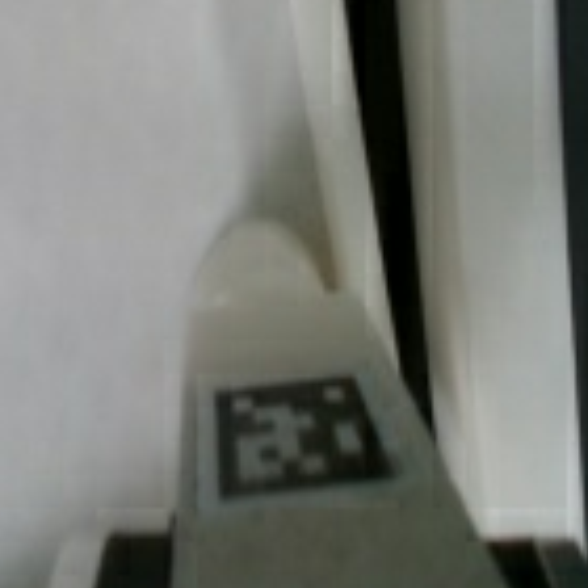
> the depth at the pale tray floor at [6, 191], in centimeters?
Approx. 13.6 cm.
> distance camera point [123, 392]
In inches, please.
Approx. 5.7 in.
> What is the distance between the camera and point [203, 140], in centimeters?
Approx. 14.0 cm.
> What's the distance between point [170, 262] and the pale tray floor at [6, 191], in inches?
Approx. 1.4 in.
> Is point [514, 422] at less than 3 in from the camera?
No.
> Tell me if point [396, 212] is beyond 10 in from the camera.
No.
